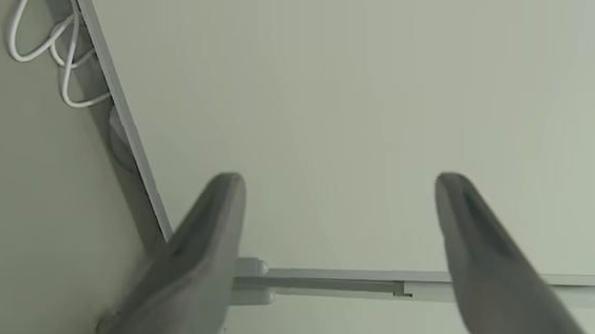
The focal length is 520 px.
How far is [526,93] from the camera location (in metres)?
0.677

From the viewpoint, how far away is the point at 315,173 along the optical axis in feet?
2.730

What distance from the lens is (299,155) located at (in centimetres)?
81.7

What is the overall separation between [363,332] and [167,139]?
0.537m

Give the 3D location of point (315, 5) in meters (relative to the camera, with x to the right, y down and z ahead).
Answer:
(0.026, -0.212, 0.673)

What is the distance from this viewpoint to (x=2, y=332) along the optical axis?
69.2 cm

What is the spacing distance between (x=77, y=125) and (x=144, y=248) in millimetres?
295

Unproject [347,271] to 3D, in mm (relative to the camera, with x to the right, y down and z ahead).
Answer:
(94, 190, 945)

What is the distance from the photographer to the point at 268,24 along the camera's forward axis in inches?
27.67

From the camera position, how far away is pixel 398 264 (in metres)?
0.911

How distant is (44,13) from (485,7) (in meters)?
0.611

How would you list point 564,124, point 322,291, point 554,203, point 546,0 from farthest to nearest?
point 322,291 > point 554,203 > point 564,124 > point 546,0

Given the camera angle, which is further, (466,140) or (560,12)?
(466,140)

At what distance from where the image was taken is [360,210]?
0.856 meters

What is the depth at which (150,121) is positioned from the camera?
838 millimetres

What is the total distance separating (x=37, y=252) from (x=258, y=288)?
40.3cm

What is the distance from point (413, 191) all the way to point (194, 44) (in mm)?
397

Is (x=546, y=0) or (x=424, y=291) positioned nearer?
(x=546, y=0)

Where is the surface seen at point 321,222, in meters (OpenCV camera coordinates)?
(0.043, 0.095, 0.890)

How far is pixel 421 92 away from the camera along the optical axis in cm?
71.2

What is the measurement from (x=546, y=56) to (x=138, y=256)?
0.785 m

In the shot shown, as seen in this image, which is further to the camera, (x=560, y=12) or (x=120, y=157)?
(x=120, y=157)

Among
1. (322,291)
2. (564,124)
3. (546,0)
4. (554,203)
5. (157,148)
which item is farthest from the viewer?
(322,291)
